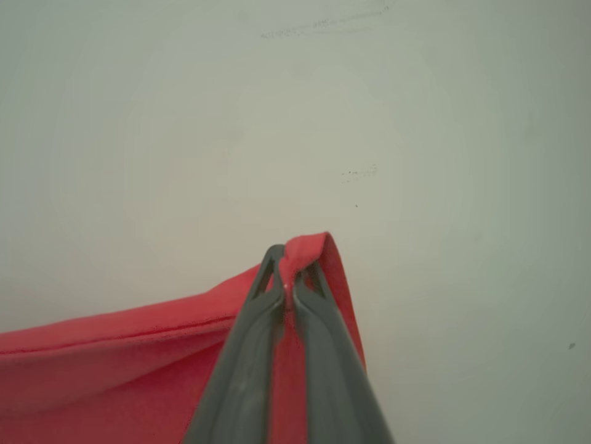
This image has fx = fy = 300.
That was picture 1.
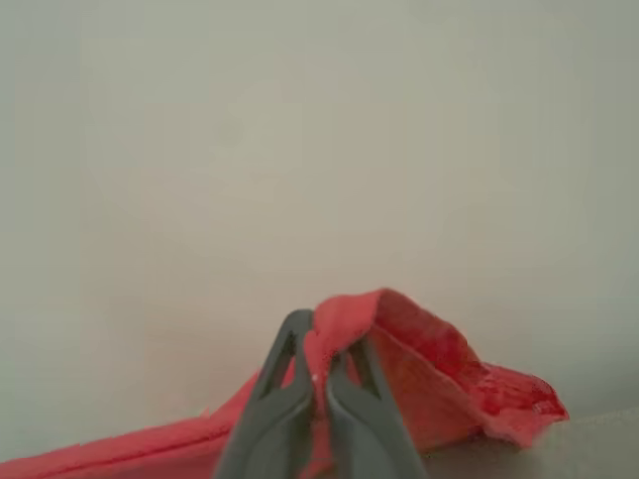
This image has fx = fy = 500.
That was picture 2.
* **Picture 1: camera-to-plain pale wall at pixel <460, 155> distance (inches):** 10.6
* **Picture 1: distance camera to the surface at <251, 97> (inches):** 10.3
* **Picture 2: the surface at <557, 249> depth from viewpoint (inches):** 13.5
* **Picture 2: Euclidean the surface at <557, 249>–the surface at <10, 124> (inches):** 15.6
